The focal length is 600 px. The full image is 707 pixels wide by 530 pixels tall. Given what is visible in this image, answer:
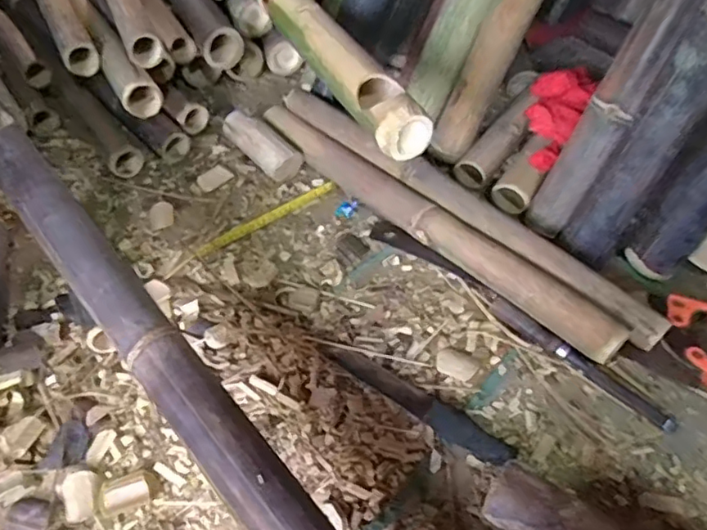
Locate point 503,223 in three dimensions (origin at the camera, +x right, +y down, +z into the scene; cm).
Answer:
(19.9, -5.5, 80.8)

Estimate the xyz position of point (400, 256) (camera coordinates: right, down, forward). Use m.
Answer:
(0.066, -0.012, 0.854)

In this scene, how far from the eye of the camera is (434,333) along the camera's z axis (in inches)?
30.63

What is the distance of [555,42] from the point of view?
42.59 inches

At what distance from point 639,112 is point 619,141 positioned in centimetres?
3.8

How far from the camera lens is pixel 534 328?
75.6 cm

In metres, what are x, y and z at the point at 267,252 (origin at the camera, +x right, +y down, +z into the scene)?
(-0.127, -0.019, 0.878)

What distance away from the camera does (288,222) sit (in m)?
0.91

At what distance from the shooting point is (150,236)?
89.4 cm

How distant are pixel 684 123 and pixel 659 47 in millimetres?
90

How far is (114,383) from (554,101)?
74.3 cm

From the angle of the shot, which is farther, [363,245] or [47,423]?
[363,245]

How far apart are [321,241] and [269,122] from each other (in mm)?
253

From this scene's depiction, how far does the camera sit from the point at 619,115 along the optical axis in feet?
2.44

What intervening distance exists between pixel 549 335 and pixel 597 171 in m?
0.22

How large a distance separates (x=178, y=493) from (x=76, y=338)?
267mm

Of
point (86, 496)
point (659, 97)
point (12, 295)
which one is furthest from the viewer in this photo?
point (12, 295)

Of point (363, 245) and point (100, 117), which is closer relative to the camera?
point (363, 245)

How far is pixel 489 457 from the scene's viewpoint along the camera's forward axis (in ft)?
2.17

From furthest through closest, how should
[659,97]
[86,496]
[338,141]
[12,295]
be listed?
[338,141]
[12,295]
[659,97]
[86,496]

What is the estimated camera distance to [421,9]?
1024 millimetres

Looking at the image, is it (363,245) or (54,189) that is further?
(363,245)

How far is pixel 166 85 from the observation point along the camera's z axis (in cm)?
105.9
